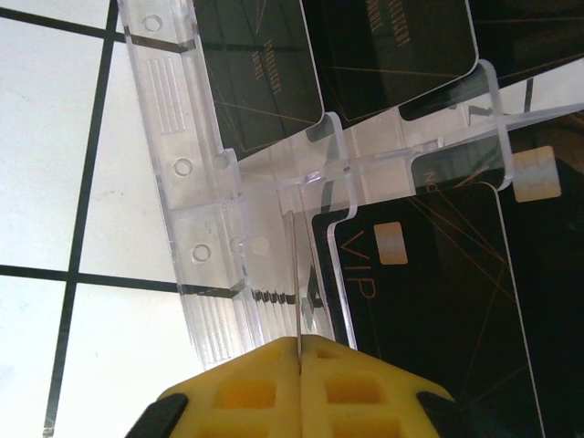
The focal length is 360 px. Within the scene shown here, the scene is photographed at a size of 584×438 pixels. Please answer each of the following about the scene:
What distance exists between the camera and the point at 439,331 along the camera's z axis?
0.083m

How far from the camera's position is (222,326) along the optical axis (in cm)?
15.2

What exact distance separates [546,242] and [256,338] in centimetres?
11.4

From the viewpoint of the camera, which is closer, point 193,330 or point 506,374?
point 506,374

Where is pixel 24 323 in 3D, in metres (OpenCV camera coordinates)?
(-0.105, 0.039, 0.140)

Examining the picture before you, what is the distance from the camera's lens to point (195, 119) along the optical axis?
15.2 centimetres

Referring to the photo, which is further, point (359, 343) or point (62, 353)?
point (62, 353)

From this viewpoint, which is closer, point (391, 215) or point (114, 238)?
point (391, 215)

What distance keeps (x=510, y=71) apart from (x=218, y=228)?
115 mm

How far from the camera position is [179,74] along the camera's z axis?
15.1cm

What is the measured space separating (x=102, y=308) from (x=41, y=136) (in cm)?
7.3

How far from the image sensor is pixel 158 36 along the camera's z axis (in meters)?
0.150

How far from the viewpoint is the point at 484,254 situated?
0.073m

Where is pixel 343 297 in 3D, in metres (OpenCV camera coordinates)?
(0.015, 0.021, 0.102)

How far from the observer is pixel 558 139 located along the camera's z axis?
0.068 meters

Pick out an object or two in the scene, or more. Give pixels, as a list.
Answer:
- clear tray [196,183]

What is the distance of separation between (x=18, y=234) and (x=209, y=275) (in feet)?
0.248

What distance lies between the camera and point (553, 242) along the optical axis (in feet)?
0.233
